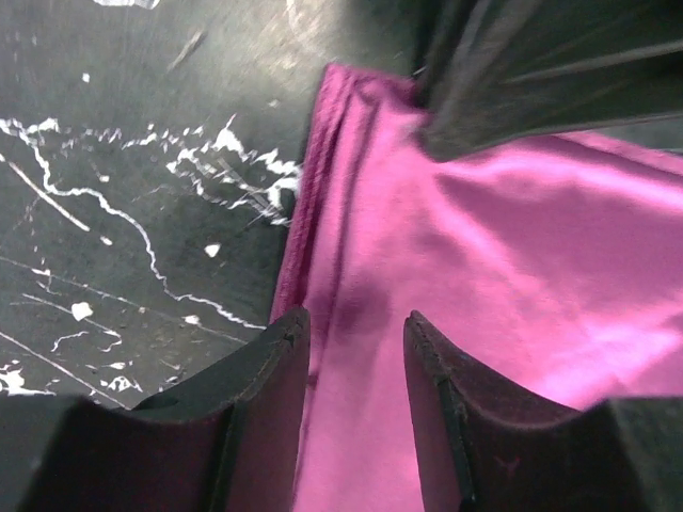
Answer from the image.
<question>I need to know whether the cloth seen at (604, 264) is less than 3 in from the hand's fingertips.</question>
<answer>No.</answer>
